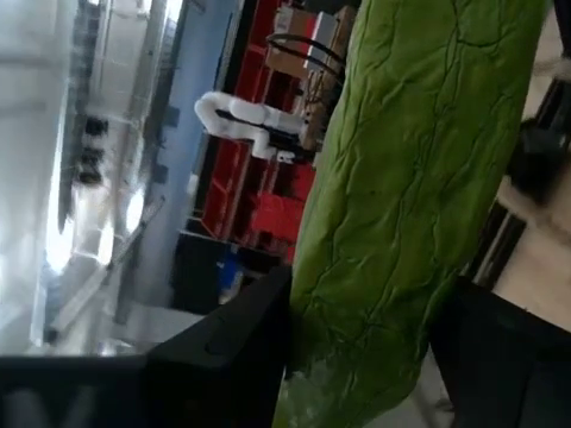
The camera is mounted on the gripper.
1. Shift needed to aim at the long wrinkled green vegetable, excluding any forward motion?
right 1.0cm, then up 4.6cm
